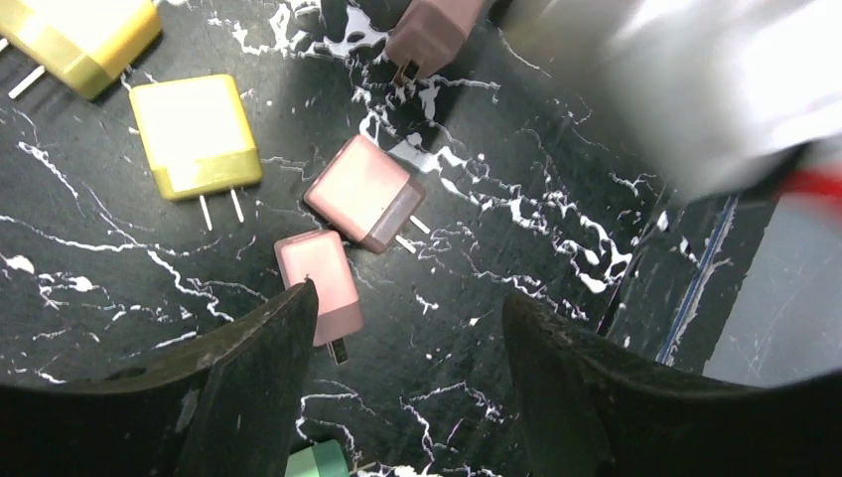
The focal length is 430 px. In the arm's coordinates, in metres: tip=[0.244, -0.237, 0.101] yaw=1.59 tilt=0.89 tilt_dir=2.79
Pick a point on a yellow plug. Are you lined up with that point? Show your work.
Yellow plug: at (200, 146)
Where the gripper would land if lowered vertically: (342, 266)
Offset right in the image ≈ -0.066 m
Offset up in the image ≈ 0.055 m
Image right, in the arm's axes = (cos(yaw), sin(yaw)) = (cos(1.59), sin(1.59)) = (-0.019, 1.000)
Image up, in the arm's axes = (-sin(yaw), cos(yaw)) = (-1.000, -0.019)
Move = offset right × image right + offset up × image up = -0.066 × (-0.019, 1.000) + 0.055 × (-1.000, -0.019) = (-0.054, -0.067) m
Target = tip + move = (0.244, -0.237) + (-0.054, -0.067) = (0.190, -0.304) m
Distance to move = √((-0.054)² + (-0.067)²) = 0.086 m
Lined up (within 0.02 m)? 0.086 ≥ 0.02, so no
